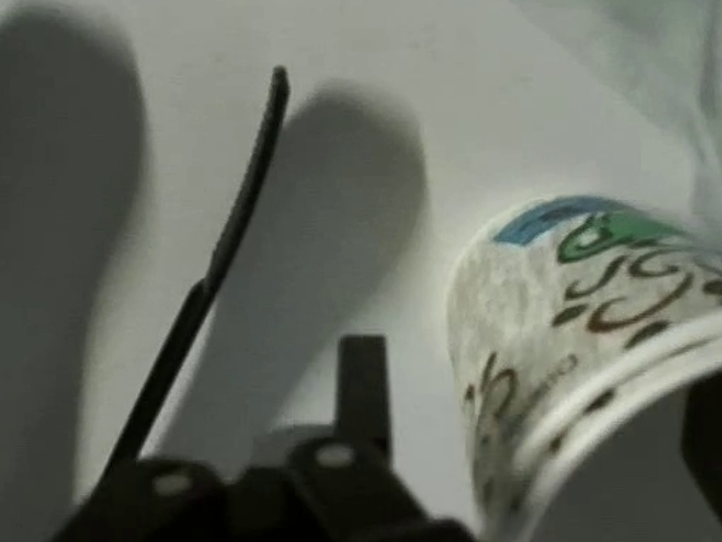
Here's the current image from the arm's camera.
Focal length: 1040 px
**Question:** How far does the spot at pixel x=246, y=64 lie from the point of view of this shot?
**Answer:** 0.245 m

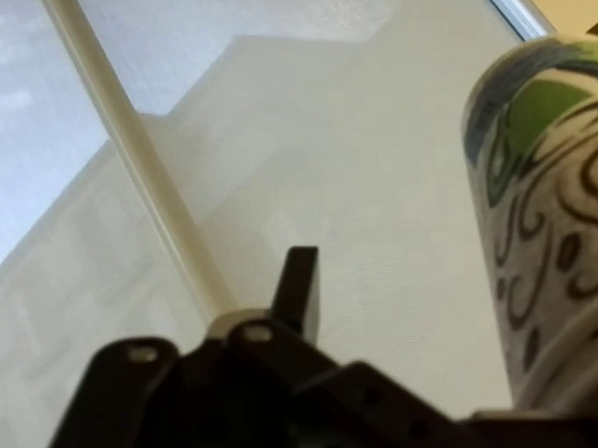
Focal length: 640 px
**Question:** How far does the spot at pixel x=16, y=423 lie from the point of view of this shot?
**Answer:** 0.946 m

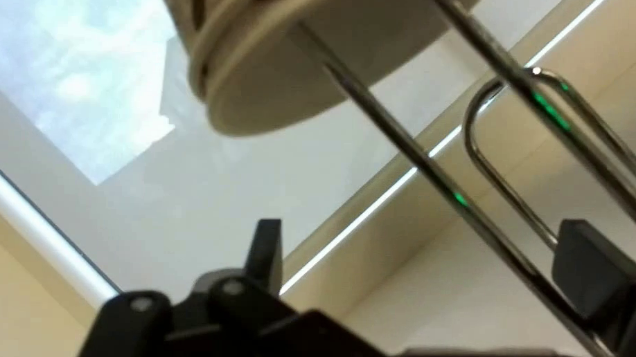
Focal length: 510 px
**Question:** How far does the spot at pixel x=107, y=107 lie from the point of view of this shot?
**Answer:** 1.033 m

